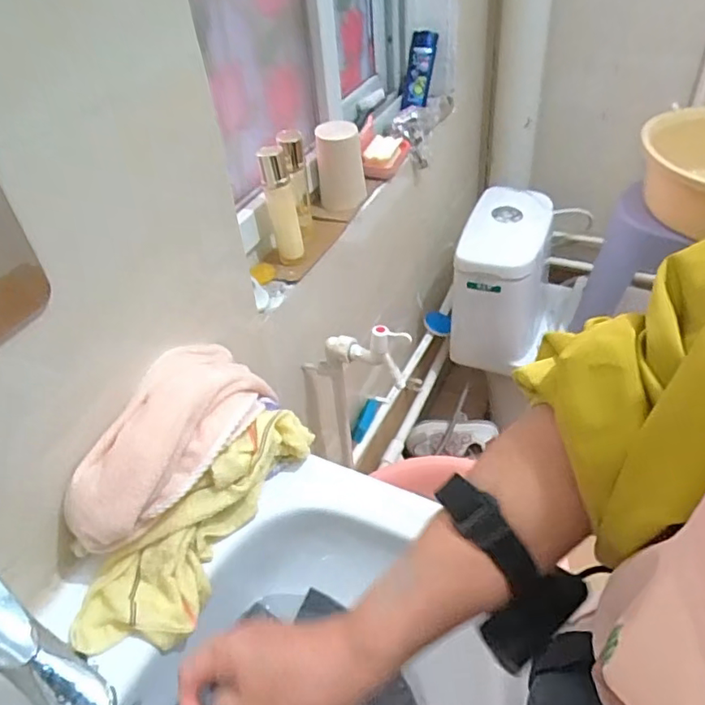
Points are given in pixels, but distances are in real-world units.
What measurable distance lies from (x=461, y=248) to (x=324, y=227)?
1.371 ft

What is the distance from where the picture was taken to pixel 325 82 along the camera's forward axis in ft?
3.81

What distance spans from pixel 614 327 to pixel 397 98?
3.629 feet

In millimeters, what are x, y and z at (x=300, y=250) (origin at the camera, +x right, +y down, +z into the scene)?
(-81, -157, 865)

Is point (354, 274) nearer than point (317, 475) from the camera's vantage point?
No

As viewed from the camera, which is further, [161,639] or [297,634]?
[161,639]

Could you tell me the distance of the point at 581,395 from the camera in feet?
0.97

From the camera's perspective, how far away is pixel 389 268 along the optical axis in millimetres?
1480

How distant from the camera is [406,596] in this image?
316 millimetres

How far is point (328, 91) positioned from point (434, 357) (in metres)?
0.66

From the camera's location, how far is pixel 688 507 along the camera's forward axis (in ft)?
0.80

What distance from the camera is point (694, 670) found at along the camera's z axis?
0.15 m

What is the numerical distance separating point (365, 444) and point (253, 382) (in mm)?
592

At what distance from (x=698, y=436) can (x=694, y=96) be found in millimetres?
1554

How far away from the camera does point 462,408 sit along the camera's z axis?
5.260ft

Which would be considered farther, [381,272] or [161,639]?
[381,272]

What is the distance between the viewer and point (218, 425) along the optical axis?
1.840 feet

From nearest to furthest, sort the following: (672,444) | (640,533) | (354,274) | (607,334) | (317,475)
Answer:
(672,444) → (640,533) → (607,334) → (317,475) → (354,274)

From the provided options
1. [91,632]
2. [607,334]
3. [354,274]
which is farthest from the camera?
[354,274]

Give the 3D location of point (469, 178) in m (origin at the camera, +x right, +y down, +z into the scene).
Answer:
(0.326, -0.488, 1.576)

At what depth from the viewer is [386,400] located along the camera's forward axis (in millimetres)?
1266

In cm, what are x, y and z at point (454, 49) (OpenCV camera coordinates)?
(22.5, -66.9, 124.0)

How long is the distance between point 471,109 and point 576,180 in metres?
0.43
